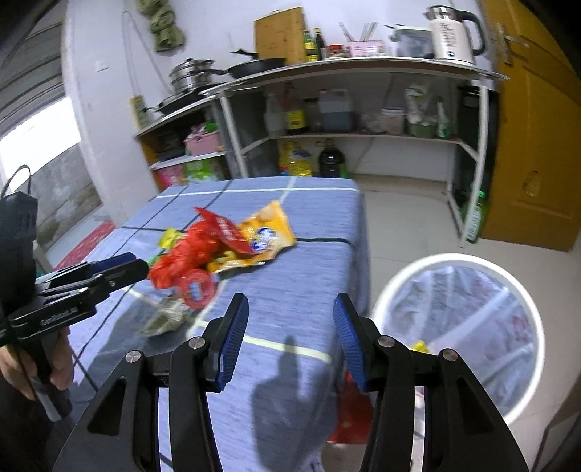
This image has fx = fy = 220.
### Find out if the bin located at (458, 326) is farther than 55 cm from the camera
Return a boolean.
false

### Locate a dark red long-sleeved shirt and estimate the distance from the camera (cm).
This image doesn't seem to have a dark red long-sleeved shirt in it.

